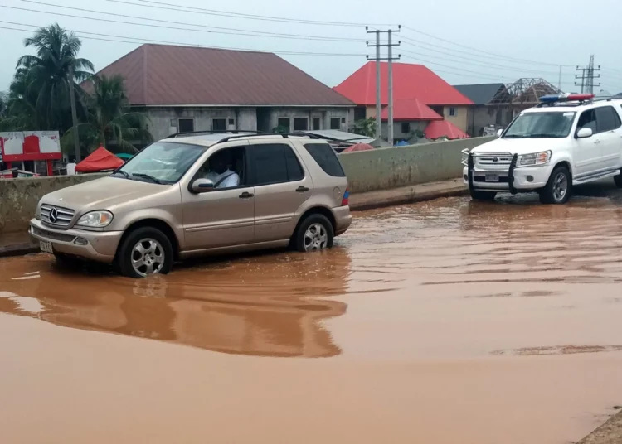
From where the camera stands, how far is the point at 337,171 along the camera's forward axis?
9984 mm

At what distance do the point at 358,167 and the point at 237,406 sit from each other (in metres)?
11.6

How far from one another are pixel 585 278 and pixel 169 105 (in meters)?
38.8

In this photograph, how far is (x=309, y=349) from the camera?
5465mm

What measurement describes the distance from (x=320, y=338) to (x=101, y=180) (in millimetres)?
4264

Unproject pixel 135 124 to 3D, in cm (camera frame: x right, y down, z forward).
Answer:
(-1085, -603, 4469)

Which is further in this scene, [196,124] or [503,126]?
[503,126]

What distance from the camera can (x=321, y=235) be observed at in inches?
384

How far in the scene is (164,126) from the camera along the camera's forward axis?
146ft

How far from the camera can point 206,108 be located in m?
45.8

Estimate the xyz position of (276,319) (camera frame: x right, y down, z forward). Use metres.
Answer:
(-0.30, 0.84, 6.25)

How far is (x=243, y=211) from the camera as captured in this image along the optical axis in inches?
348

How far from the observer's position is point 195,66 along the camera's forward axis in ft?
159

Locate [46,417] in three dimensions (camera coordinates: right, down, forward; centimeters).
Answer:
(-154, 114, 422)

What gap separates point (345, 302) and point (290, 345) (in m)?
1.41

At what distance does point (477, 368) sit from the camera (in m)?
5.06

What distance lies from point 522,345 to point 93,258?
175 inches

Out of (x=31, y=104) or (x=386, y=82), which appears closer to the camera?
(x=31, y=104)

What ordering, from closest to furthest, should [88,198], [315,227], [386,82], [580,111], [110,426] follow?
[110,426]
[88,198]
[315,227]
[580,111]
[386,82]

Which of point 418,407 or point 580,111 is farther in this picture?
point 580,111

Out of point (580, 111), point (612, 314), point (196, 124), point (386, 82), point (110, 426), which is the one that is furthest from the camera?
point (386, 82)

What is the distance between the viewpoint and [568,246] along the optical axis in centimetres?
965

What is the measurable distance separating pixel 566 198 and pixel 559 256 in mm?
6050
